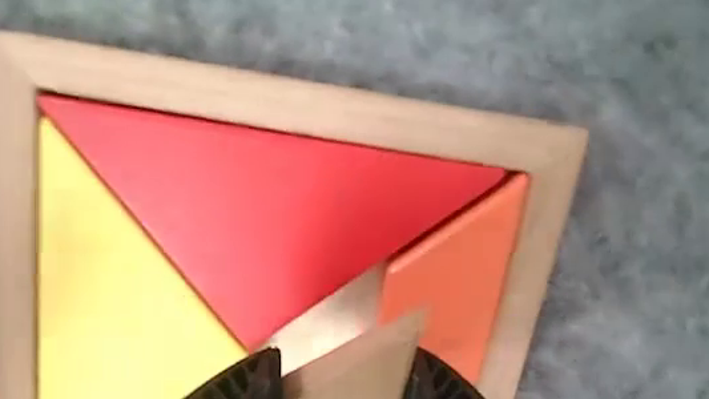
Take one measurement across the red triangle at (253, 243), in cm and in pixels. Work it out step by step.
Physical size: about 4.8 cm
Opposite edges: (238, 338), (272, 131)
Size in the image = sqrt((272 - 238)^2 + (338 - 131)^2) = 210 px
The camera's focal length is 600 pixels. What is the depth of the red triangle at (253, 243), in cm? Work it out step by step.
Depth = focal length * physical size / size in the image = 600 * 4.8 / 210 = 13.7 cm
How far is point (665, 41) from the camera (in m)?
0.13
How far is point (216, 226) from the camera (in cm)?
13.2
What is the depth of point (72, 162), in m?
0.13
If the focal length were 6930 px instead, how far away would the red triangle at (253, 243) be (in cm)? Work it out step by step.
Depth = focal length * physical size / size in the image = 6930 * 4.8 / 210 = 158.4 cm
